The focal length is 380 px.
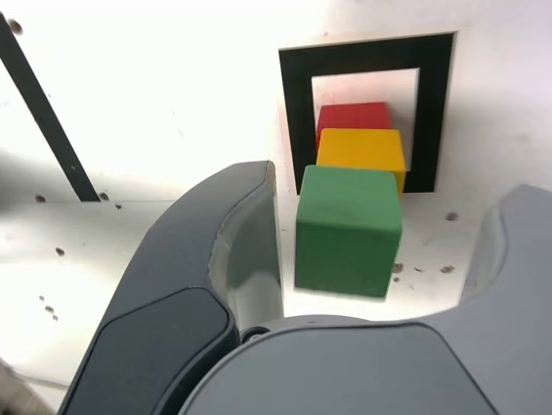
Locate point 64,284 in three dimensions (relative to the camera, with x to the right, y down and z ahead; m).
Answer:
(-0.229, 0.083, 0.409)

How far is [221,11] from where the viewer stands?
0.21 meters

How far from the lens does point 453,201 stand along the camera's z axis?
0.27 m

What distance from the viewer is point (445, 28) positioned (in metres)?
0.20

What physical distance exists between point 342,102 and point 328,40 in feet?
0.12

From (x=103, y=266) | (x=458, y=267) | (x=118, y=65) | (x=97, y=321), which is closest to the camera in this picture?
(x=118, y=65)

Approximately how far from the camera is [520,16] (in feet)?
0.63

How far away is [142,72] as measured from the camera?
244 mm

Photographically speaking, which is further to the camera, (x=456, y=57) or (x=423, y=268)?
(x=423, y=268)

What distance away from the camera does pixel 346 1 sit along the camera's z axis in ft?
0.66

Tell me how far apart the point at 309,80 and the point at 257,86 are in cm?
3.3

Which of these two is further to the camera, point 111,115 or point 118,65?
point 111,115

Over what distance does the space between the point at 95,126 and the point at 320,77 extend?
6.60 inches

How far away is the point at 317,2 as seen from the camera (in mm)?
203

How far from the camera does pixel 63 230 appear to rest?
0.35 m

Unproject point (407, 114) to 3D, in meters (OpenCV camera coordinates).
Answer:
(0.081, -0.057, 0.234)

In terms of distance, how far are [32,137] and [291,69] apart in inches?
8.29
